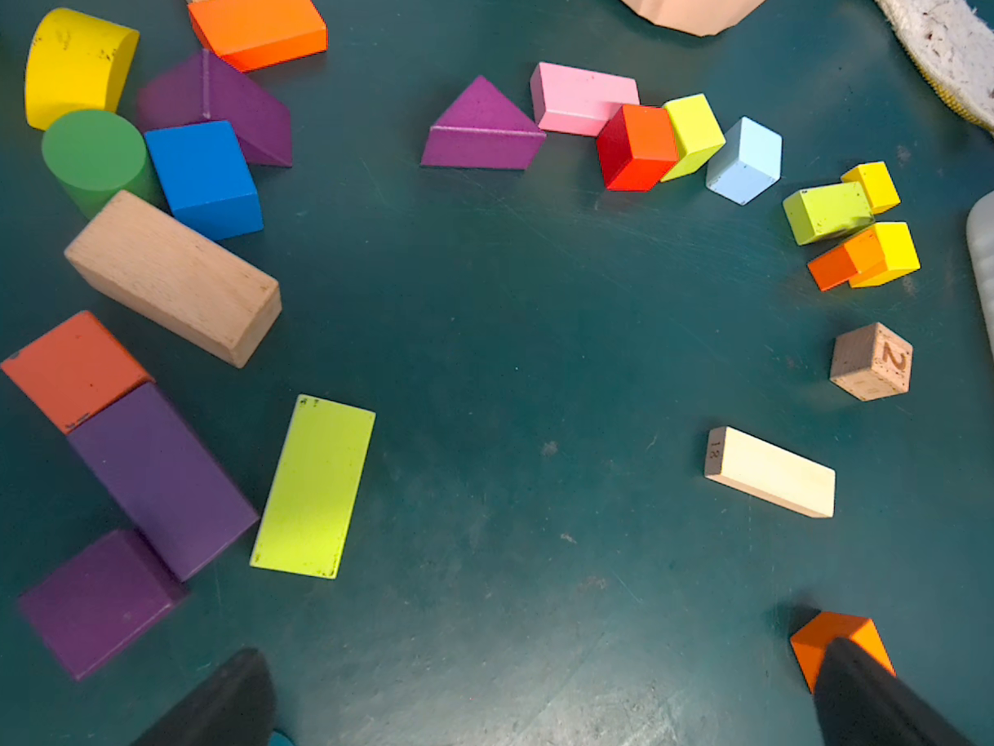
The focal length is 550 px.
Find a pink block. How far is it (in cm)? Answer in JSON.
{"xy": [576, 97], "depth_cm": 29.1}
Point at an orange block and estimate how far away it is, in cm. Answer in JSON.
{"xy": [260, 26], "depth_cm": 23.8}
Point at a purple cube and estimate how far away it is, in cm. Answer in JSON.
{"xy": [113, 591], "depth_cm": 16.6}
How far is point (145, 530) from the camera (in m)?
0.18
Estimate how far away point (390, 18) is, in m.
0.28
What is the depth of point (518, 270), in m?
0.27
